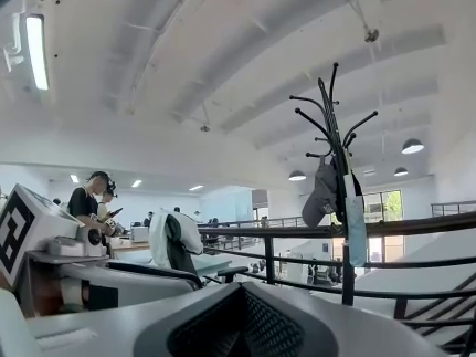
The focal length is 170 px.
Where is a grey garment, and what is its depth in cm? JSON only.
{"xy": [321, 203], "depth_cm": 60.7}
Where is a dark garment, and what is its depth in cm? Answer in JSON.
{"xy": [87, 206], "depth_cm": 124.2}
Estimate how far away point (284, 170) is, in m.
6.415
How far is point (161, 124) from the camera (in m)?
3.494
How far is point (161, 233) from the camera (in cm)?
74.4
